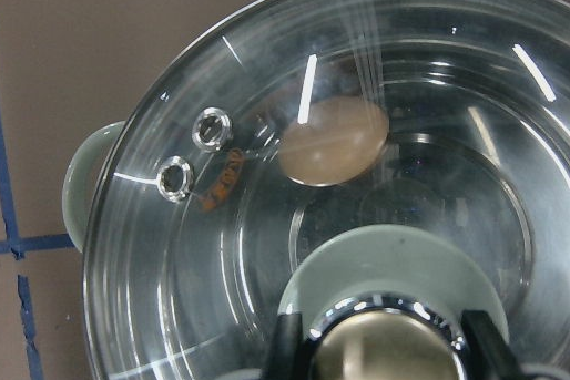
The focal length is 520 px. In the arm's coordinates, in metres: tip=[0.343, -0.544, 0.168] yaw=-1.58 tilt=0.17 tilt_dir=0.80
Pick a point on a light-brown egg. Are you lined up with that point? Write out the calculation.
Light-brown egg: pixel (326, 150)
Where the gripper would land: (380, 340)
Gap right in the picture ≈ -0.032 m
Gap up in the picture ≈ 0.062 m
Picture right, in the arm's axes = (cos(yaw), sin(yaw)) = (cos(-1.58), sin(-1.58)) = (-0.009, -1.000)
Picture up, in the arm's axes = (-sin(yaw), cos(yaw)) = (1.000, -0.009)
Move = gap right × picture right + gap up × picture up = -0.032 × (-0.009, -1.000) + 0.062 × (1.000, -0.009) = (0.062, 0.031) m
New position = tip + move = (0.343, -0.544) + (0.062, 0.031) = (0.405, -0.513) m
Length of the move = √(0.062² + 0.031²) = 0.069 m
Lined up (within 0.02 m)? 0.069 ≥ 0.02, so no
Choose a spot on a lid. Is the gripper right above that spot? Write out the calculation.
Lid: pixel (326, 124)
Where the gripper would land: (380, 340)
Gap right in the picture ≈ -0.030 m
Gap up in the picture ≈ 0.074 m
Picture right, in the arm's axes = (cos(yaw), sin(yaw)) = (cos(-1.58), sin(-1.58)) = (-0.009, -1.000)
Picture up, in the arm's axes = (-sin(yaw), cos(yaw)) = (1.000, -0.009)
Move = gap right × picture right + gap up × picture up = -0.030 × (-0.009, -1.000) + 0.074 × (1.000, -0.009) = (0.074, 0.029) m
New position = tip + move = (0.343, -0.544) + (0.074, 0.029) = (0.417, -0.515) m
Length of the move = √(0.074² + 0.029²) = 0.079 m
Lined up (within 0.02 m)? 0.079 ≥ 0.02, so no
